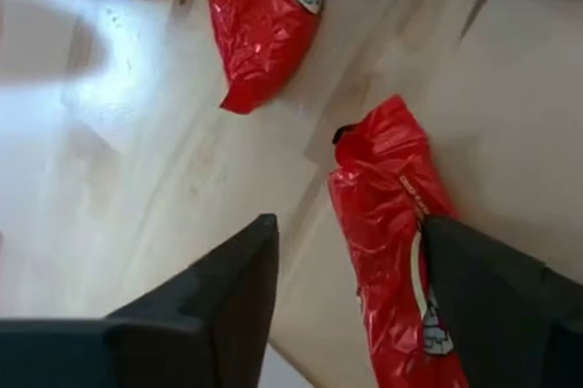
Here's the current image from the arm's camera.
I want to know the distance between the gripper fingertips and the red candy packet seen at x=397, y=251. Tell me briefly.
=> approx 0.013 m
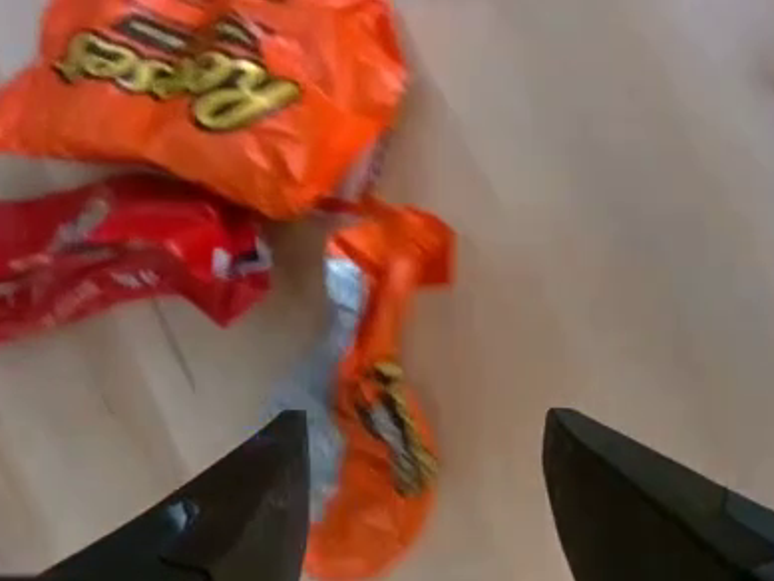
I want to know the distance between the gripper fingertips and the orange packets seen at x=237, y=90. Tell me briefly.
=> approx 0.073 m
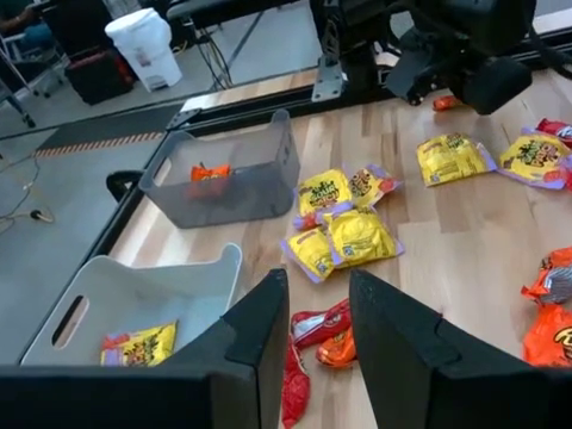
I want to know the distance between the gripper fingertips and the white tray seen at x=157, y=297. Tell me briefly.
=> approx 0.380 m
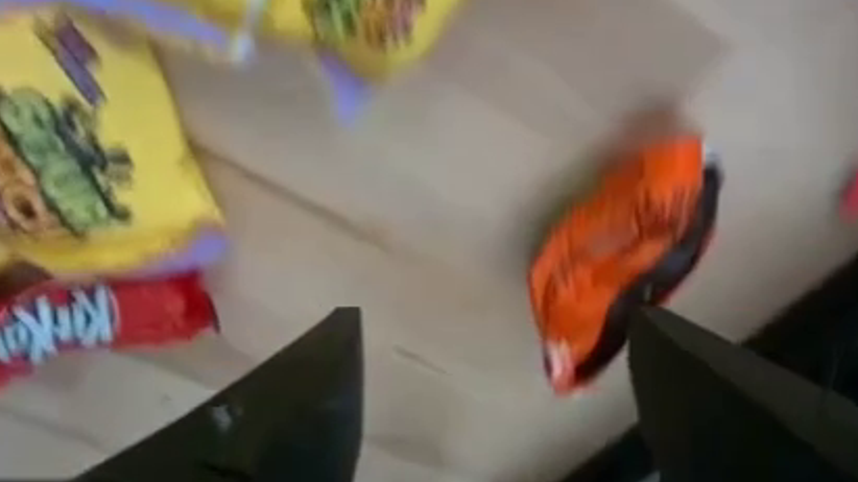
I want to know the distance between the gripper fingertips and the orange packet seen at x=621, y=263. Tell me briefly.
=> approx 0.077 m
